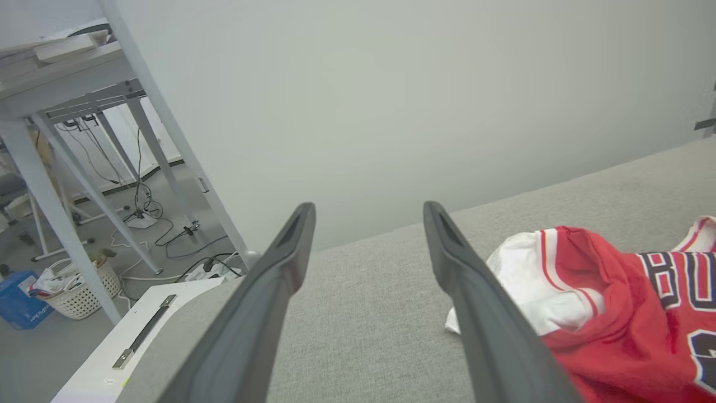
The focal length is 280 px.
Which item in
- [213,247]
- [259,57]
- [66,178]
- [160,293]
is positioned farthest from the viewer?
[66,178]

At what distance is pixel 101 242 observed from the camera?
1.585 metres

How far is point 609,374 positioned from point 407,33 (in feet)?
1.684

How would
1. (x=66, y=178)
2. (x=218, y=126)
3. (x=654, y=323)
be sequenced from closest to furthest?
1. (x=654, y=323)
2. (x=218, y=126)
3. (x=66, y=178)

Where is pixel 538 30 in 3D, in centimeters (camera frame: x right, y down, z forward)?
(33.2, -30.0, 48.7)

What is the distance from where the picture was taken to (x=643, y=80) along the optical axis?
21.38 inches

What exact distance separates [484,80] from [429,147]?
0.534ft

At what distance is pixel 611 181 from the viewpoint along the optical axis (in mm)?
400

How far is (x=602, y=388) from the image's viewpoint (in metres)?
0.171

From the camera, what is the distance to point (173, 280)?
43.16 inches

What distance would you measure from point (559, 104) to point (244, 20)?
0.630 m

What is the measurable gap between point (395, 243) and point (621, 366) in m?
0.259

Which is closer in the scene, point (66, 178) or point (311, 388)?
point (311, 388)

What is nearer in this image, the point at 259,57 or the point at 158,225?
the point at 259,57

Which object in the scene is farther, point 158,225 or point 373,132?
point 158,225

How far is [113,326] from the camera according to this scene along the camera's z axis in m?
0.926

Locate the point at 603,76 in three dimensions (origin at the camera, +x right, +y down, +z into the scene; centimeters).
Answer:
(50.2, -23.9, 53.5)

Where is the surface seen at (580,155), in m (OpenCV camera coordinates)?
(0.512, -0.088, 0.614)

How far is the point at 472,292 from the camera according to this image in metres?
0.069

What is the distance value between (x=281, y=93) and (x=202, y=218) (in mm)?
1337

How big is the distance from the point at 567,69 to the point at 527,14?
0.141m

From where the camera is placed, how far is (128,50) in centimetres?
46.1

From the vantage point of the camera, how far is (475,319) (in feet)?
0.211
